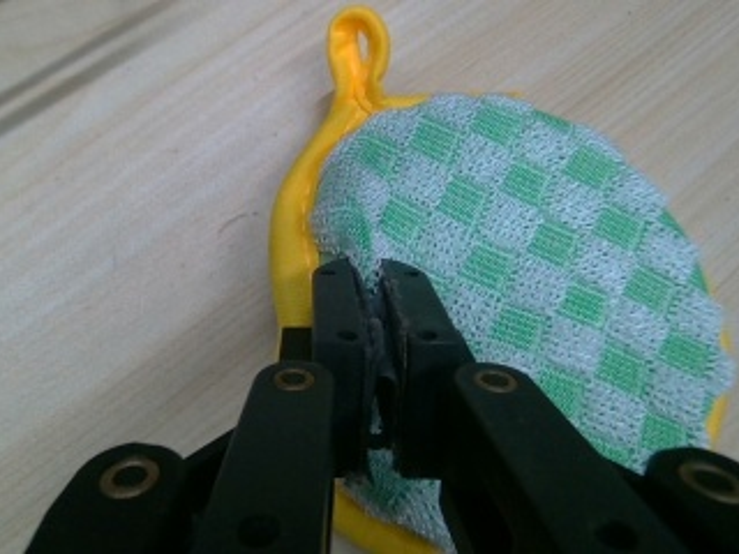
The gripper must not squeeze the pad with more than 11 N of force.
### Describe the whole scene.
A rounded fabric pad with a green and whitish checked face and yellow trim lies on a pale wood-grain surface. A black two-fingered gripper reaches in from the bottom of the photo, with its fingers over the left part of the pad.

### Seen from the camera, which is farther off, the surface at (296, 261) or the surface at (640, 81)?
surface at (640, 81)

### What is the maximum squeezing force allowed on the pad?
11 N

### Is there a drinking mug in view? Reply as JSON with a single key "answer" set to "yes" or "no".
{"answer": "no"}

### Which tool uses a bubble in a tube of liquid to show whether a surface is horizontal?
A spirit level

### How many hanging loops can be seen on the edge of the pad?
One

